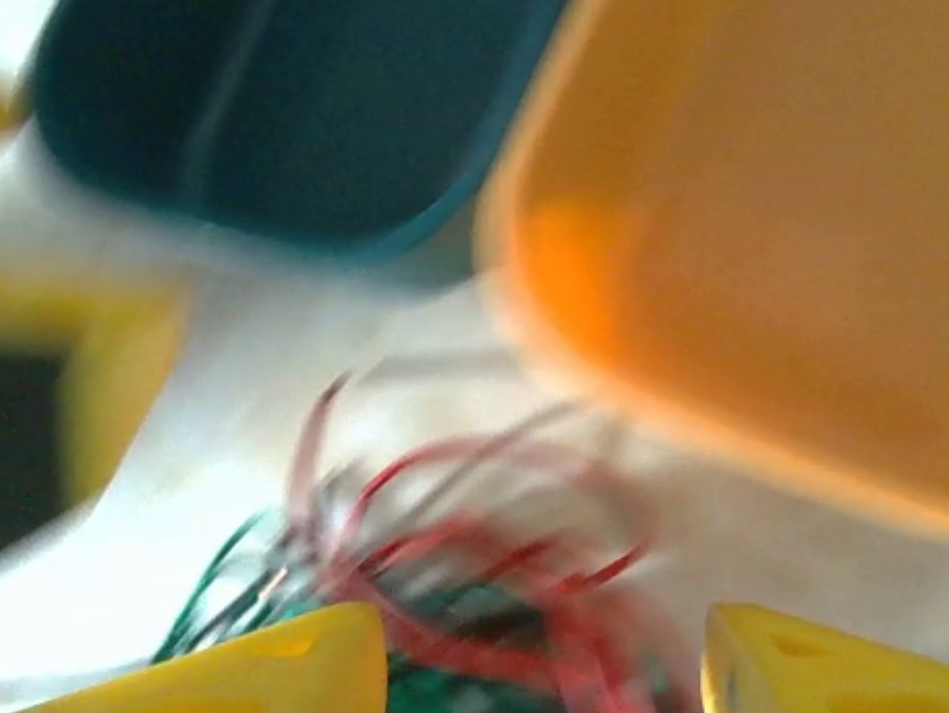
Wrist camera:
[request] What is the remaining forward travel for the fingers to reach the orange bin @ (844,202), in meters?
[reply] 0.171 m.
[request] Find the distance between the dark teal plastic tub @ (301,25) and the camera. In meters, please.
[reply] 0.314 m.
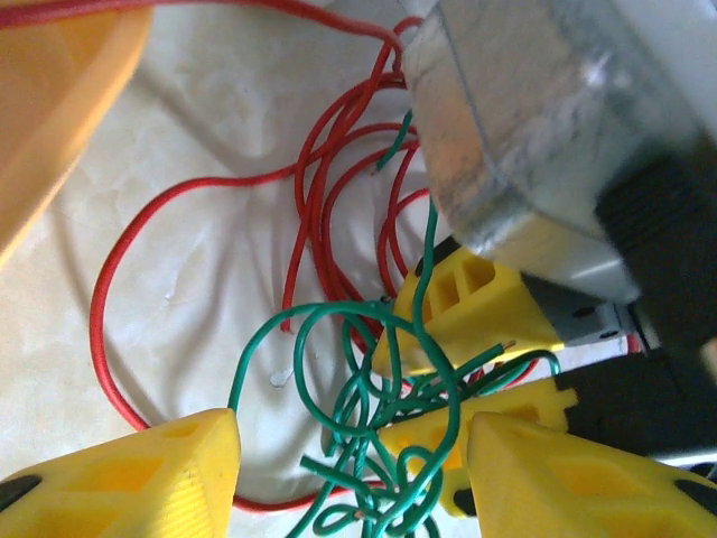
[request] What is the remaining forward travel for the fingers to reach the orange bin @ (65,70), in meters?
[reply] 0.072 m.
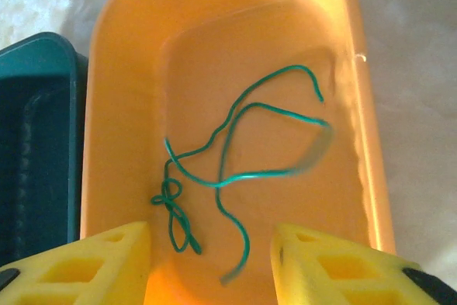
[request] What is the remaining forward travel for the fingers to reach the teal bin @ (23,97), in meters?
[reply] 0.225 m.
